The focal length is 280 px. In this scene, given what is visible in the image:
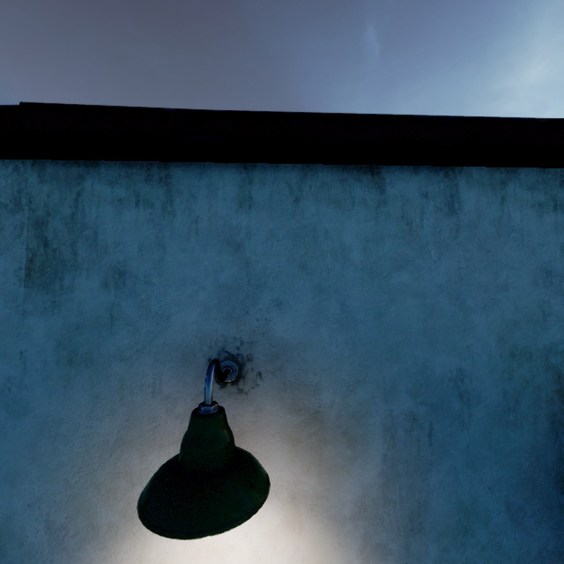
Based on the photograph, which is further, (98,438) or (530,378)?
(530,378)

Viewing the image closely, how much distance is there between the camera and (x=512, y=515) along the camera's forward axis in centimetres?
159

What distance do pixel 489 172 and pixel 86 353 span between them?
2573mm

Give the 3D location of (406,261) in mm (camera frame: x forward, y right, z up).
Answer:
(1661, 735, 122)

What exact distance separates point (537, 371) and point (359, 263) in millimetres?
1214

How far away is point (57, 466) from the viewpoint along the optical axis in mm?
1498

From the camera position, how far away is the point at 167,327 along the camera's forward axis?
1573 millimetres

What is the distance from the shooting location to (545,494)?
160 centimetres

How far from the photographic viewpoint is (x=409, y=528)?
1.56 meters

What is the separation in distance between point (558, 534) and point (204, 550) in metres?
1.97

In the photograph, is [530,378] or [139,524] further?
[530,378]

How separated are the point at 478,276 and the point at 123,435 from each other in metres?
2.21

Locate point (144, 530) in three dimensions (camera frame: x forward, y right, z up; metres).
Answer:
(1.50, -0.73, -1.32)

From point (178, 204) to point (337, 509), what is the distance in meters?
1.93

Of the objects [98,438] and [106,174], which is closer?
[98,438]

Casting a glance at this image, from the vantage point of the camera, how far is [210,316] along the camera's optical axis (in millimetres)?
1588

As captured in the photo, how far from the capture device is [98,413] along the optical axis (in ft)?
5.00

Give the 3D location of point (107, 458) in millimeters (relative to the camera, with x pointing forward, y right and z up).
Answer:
(1513, -934, -948)

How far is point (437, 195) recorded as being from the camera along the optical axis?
1698mm

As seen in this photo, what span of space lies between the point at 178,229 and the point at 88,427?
3.87ft

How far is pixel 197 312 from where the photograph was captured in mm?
1587
